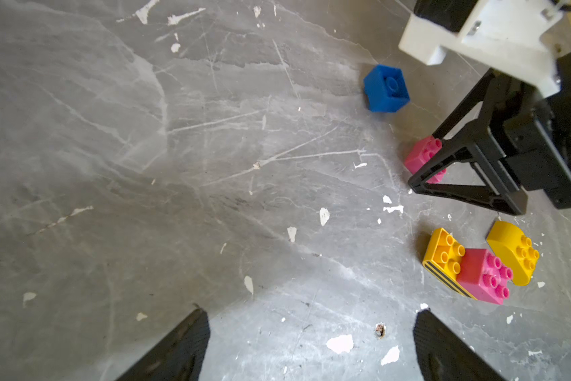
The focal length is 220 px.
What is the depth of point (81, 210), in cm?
12.3
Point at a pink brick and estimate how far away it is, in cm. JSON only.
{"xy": [484, 275], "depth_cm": 18.1}
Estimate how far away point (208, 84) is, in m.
0.16
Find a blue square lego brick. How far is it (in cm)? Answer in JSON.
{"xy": [385, 88], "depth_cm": 19.7}
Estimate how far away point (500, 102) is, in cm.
14.3
